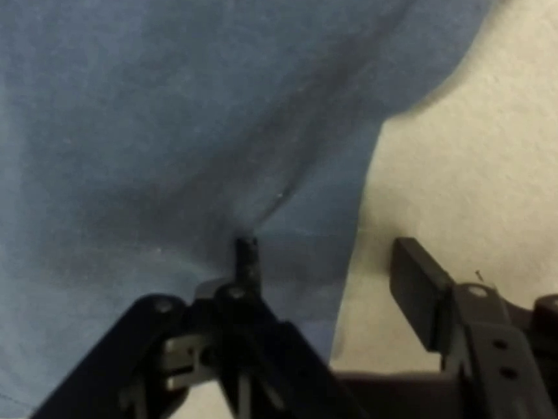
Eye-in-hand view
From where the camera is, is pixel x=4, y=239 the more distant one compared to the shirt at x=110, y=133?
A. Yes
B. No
A

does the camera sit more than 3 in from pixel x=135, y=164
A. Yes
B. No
A

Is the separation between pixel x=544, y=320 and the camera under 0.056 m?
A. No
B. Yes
A

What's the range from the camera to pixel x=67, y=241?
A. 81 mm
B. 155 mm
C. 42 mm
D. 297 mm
B

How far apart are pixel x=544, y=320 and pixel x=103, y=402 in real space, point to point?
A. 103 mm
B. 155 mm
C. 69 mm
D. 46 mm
A

